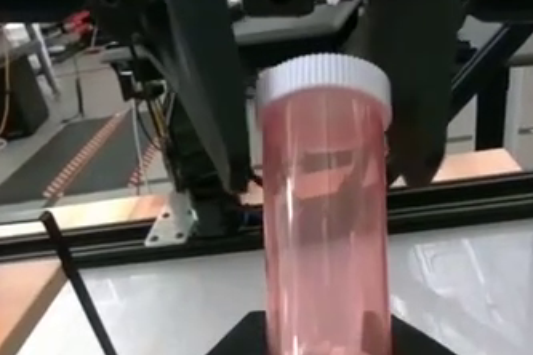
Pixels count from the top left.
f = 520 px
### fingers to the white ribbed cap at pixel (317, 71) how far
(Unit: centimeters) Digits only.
5.3

